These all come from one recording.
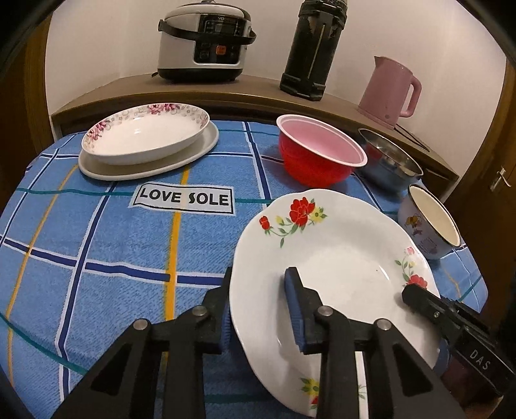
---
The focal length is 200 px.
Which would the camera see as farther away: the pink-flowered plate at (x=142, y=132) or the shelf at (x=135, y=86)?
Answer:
The shelf.
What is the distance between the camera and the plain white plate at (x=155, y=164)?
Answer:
17.5 cm.
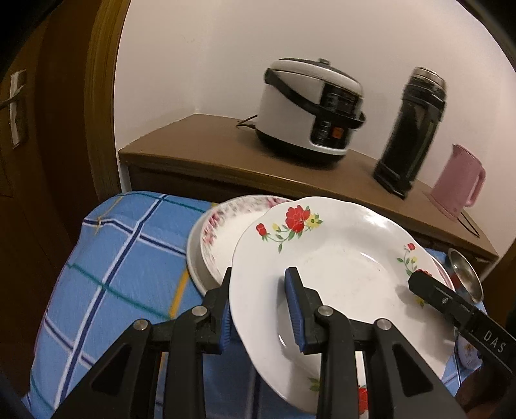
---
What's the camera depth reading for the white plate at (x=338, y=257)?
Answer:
15.3 cm.
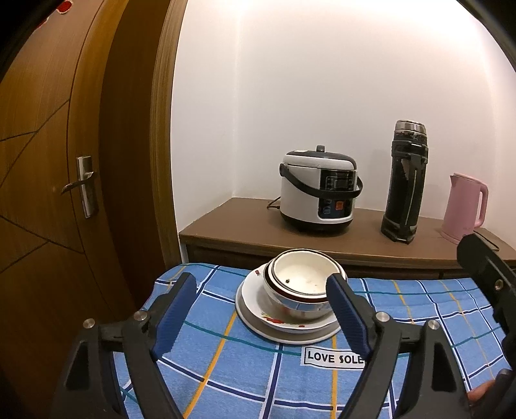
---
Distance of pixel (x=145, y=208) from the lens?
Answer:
38.3 cm.
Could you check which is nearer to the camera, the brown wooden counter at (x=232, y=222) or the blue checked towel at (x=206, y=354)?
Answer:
The blue checked towel.
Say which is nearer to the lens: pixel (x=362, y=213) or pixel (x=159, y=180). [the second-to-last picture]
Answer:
Pixel (x=362, y=213).
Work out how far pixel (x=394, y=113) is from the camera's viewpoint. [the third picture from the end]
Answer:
44.4 cm.
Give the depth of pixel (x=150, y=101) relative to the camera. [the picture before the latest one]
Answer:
31.8 cm.
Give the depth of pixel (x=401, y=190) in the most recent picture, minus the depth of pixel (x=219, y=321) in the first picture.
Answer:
34.6 cm.
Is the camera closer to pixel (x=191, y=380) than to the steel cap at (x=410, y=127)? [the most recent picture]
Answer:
Yes.
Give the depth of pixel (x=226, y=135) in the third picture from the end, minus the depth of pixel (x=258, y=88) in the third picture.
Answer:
-40.4 cm.
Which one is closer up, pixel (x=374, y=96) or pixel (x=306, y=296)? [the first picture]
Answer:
Pixel (x=306, y=296).
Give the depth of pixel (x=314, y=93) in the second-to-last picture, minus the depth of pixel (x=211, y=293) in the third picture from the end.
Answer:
17.6 cm.
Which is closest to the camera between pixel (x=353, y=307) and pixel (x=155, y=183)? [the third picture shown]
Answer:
Pixel (x=353, y=307).
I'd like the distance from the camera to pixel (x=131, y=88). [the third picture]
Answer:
29.3 cm.
